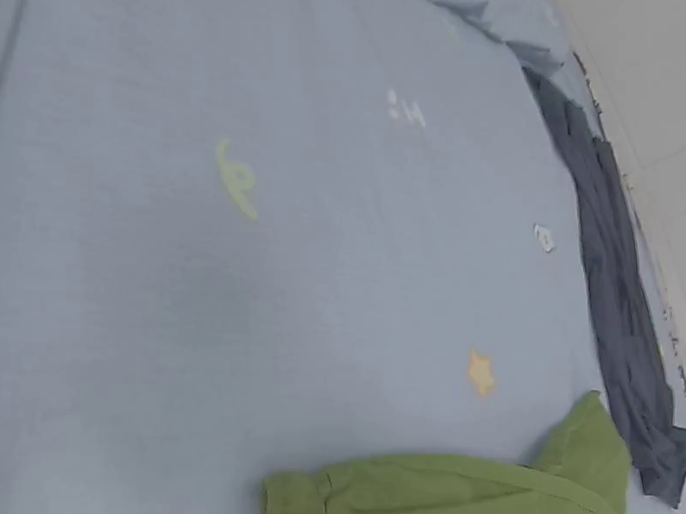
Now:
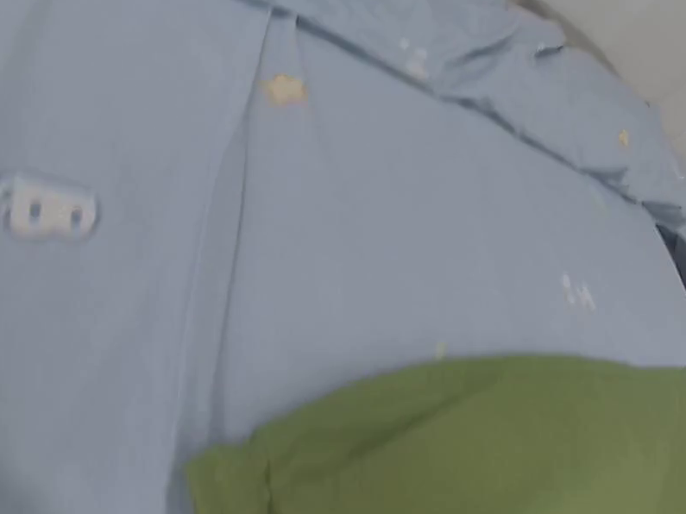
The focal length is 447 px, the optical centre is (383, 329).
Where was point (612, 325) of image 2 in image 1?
[447, 146]
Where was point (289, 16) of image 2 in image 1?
out of view
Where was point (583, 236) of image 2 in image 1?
[425, 62]
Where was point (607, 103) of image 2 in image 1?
out of view
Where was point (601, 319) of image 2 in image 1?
[434, 138]
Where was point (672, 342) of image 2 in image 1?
[523, 174]
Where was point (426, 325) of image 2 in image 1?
[212, 122]
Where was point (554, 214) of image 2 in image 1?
[391, 37]
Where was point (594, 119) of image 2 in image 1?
out of view
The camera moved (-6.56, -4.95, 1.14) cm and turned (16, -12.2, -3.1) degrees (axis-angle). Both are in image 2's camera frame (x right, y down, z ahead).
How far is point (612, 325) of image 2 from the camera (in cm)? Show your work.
Same point in image 1: (447, 146)
Lens distortion: too large to triangulate
Estimated depth ≈ 40.7 cm
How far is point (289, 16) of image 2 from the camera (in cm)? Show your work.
Same point in image 1: out of view, so can't triangulate
Estimated depth ≈ 34.7 cm
